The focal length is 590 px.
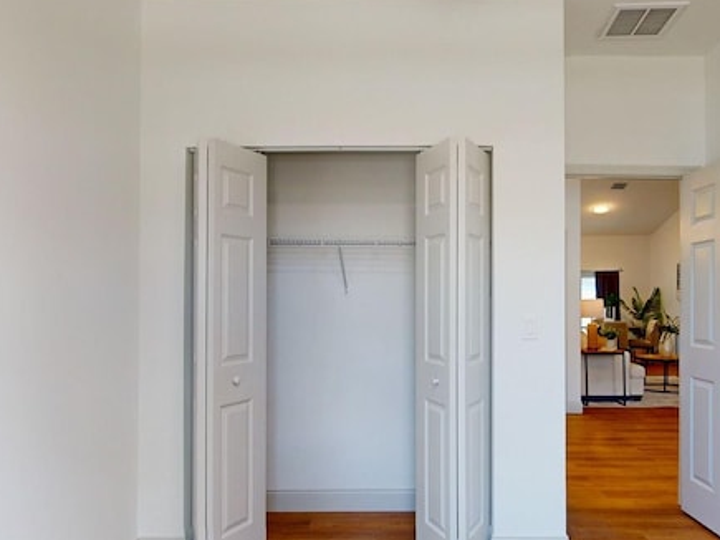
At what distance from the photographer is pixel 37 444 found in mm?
2277

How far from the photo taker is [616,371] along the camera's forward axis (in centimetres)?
696

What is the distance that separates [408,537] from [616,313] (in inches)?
352

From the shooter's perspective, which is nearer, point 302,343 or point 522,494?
point 522,494

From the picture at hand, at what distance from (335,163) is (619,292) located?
29.5ft

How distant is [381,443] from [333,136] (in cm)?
188

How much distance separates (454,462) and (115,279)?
1.77 metres

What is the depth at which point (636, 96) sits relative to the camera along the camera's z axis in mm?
3502

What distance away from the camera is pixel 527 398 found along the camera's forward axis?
9.41 feet

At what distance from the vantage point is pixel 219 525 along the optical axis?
276 centimetres

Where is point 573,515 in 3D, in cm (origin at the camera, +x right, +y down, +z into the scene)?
(129, 148, 343)

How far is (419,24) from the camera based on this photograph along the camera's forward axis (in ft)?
9.92

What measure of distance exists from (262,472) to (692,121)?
320cm

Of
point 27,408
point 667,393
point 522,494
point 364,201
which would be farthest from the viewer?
point 667,393

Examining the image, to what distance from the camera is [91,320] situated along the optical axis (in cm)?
264

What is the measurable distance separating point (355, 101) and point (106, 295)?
1.50 m

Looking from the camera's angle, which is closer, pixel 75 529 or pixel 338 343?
pixel 75 529

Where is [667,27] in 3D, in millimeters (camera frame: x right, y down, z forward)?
(1697, -1334, 3161)

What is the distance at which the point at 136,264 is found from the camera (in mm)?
3028

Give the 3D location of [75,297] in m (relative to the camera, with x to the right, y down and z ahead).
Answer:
(-1.15, 0.11, 2.53)

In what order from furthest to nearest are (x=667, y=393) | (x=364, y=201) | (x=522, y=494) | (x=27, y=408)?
(x=667, y=393) > (x=364, y=201) > (x=522, y=494) > (x=27, y=408)

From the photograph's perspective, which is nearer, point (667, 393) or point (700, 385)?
point (700, 385)

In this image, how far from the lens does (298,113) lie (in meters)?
3.06
